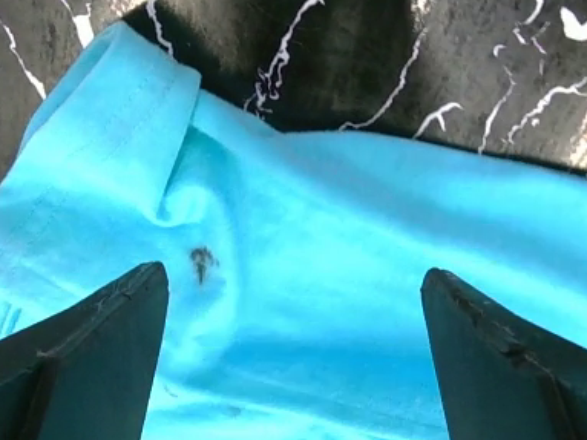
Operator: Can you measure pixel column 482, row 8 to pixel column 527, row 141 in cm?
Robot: 4.6 centimetres
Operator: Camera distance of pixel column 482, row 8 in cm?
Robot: 16.8 centimetres
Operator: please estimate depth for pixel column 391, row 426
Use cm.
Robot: 22.0 centimetres
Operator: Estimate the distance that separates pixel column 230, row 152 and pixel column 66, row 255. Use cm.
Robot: 5.9 centimetres
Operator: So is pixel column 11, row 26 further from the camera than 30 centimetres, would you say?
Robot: nope
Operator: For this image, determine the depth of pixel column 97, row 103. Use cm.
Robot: 16.4 centimetres
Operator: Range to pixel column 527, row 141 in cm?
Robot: 18.8 centimetres
